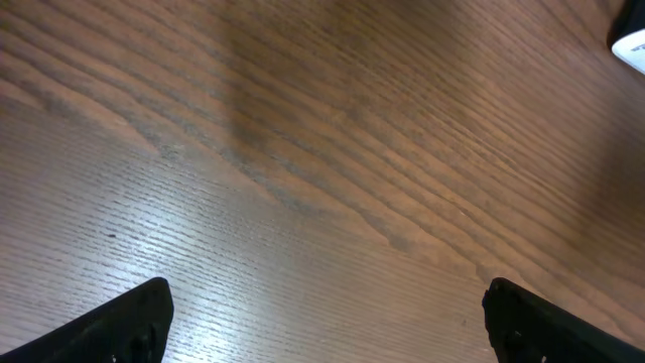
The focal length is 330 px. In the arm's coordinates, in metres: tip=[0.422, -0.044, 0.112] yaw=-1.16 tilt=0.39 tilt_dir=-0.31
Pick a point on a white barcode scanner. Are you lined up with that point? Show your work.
White barcode scanner: at (626, 39)
Going straight down, the gripper lands at: (275, 204)
Error right in the image: about 0.247 m
Error up in the image: about 0.114 m
Image right, in the arm's axes = (cos(yaw), sin(yaw)) = (cos(-1.16), sin(-1.16)) = (0.399, -0.917)
Image up, in the arm's axes = (-sin(yaw), cos(yaw)) = (0.917, 0.399)
Move = error right * image right + error up * image up = 0.247 * (0.399, -0.917) + 0.114 * (0.917, 0.399) = (0.203, -0.181) m
Goal = tip + move = (0.422, -0.044) + (0.203, -0.181) = (0.625, -0.225) m
Distance to move = sqrt(0.203^2 + (-0.181)^2) = 0.272 m
Lined up (within 0.02 m)? 0.272 >= 0.02, so no
